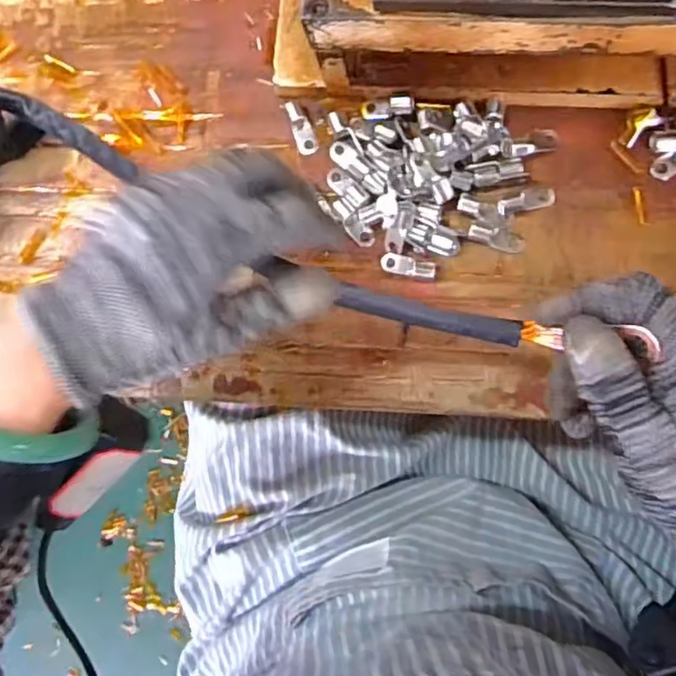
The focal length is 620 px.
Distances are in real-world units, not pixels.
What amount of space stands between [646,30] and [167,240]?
0.749 ft

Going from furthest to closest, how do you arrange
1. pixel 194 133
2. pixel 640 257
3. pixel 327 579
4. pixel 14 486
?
1. pixel 327 579
2. pixel 194 133
3. pixel 640 257
4. pixel 14 486

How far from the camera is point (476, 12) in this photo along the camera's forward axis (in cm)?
28.0

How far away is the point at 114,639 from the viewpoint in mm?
1111

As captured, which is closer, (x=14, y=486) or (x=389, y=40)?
(x=14, y=486)

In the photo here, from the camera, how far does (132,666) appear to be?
1114 mm

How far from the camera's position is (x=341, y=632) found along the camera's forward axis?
0.380m

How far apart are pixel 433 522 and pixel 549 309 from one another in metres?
0.240

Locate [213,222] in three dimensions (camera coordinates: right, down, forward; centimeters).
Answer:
(-4.8, -4.5, 24.0)

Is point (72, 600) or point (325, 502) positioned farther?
point (72, 600)

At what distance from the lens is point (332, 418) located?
1.535ft

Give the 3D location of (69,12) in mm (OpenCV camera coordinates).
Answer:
(-176, -213, 406)

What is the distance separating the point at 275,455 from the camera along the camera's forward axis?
0.472m

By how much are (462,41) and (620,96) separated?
10.1cm

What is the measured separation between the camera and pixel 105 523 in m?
1.110

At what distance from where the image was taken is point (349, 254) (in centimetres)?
36.7

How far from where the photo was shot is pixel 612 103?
338 millimetres

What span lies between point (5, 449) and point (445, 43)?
0.884 feet

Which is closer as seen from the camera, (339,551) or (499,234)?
(499,234)

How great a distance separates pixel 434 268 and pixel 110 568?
998 mm

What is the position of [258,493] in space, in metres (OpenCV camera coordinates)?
(-0.060, 0.118, 0.470)

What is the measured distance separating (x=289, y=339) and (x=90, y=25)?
0.246 metres

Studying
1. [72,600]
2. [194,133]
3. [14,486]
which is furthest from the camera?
[72,600]
